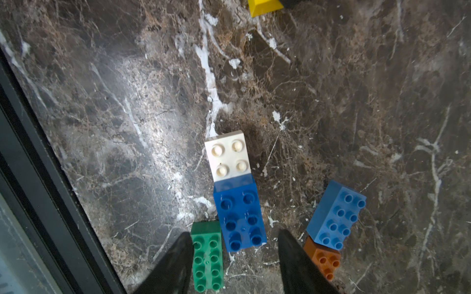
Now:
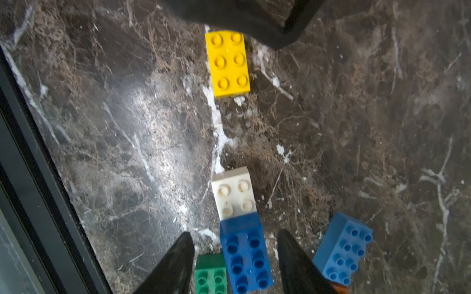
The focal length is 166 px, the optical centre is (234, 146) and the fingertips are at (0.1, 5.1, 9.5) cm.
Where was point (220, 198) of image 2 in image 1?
[214, 158]
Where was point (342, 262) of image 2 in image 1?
[335, 227]
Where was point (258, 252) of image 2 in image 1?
[252, 209]
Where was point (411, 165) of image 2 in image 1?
[407, 134]
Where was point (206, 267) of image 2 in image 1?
[202, 232]
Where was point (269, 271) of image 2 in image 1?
[263, 229]
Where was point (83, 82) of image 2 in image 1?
[68, 39]
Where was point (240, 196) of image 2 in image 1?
[234, 156]
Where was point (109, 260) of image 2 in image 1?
[104, 228]
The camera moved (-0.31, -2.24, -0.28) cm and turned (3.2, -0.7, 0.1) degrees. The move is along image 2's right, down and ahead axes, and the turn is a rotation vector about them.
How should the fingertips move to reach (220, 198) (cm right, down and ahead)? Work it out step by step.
Same point in image 1: (214, 158)
Lens distortion: small, but non-square pixels can throw off triangulation
Depth ≈ 13.3 cm
Right of the camera ≈ -1.1 cm
Down from the camera ≈ 3.9 cm
From the fingertips = (right, down, depth) − fingertips = (-1.1, 3.9, 13.3) − (0.1, 5.1, 9.5) = (-1.2, -1.2, 3.8) cm
Between the fingers? no
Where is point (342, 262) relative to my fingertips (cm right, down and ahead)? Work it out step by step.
Same point in image 1: (335, 227)
Lens distortion: small, but non-square pixels can throw off triangulation
Depth ≈ 16.8 cm
Right of the camera ≈ 11.0 cm
Down from the camera ≈ 11.0 cm
From the fingertips = (right, down, depth) − fingertips = (11.0, 11.0, 16.8) − (0.1, 5.1, 9.5) = (10.9, 5.9, 7.3) cm
Between the fingers? no
